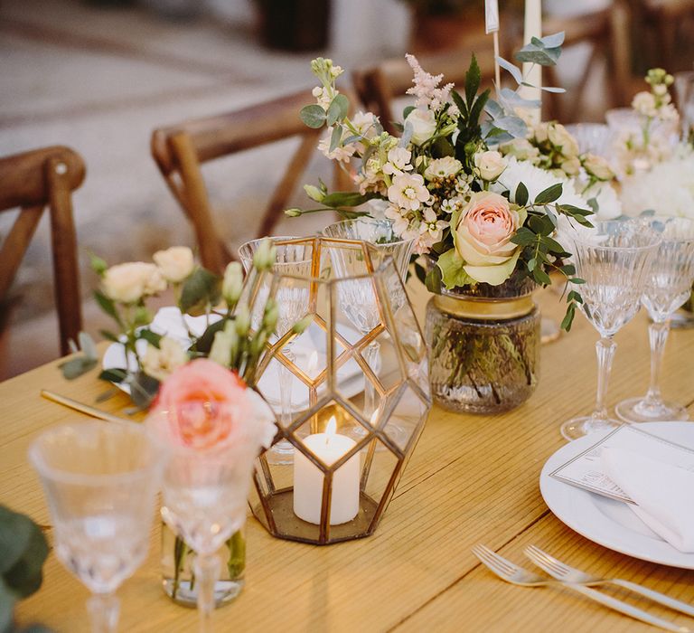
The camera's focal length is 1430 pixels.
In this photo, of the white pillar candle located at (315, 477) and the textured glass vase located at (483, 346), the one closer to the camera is the white pillar candle.
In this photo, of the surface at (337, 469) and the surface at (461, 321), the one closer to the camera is the surface at (337, 469).
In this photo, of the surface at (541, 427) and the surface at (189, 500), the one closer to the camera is the surface at (189, 500).
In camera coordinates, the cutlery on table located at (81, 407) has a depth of 1.1 meters.
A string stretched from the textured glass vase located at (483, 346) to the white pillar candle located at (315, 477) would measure 0.3 meters.
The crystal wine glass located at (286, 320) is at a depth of 1.2 meters.
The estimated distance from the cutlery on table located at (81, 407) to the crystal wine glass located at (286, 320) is 0.2 meters.
